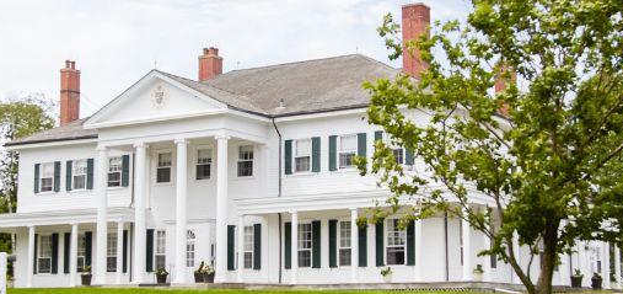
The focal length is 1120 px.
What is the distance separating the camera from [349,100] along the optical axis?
134ft

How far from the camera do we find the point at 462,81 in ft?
50.5

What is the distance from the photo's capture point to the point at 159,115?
41799 millimetres

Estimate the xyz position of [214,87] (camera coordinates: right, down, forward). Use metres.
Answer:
(-3.81, -2.32, 43.96)

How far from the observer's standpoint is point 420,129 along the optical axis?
16.0 metres

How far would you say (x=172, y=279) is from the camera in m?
42.0

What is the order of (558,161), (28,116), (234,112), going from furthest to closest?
(28,116) > (234,112) > (558,161)

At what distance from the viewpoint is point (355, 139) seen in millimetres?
40312

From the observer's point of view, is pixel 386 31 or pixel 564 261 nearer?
pixel 386 31

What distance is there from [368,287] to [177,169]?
8.76 metres

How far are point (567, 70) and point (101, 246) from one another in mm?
29787

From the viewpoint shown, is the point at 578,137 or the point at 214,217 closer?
the point at 578,137

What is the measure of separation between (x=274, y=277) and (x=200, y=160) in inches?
222

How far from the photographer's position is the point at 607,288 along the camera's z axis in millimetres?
48015

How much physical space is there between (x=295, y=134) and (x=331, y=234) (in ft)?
13.2

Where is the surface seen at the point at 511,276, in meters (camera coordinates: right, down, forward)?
(7.44, 4.79, 41.72)

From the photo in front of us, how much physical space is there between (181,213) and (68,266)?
26.4 feet

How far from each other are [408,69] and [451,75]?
81.2 feet

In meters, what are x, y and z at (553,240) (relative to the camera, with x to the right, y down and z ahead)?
(3.30, 1.27, 15.34)

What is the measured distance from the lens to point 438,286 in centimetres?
3789

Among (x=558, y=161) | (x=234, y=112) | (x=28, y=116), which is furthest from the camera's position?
(x=28, y=116)

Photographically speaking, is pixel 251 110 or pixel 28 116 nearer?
pixel 251 110

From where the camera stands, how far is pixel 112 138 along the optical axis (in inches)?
1697
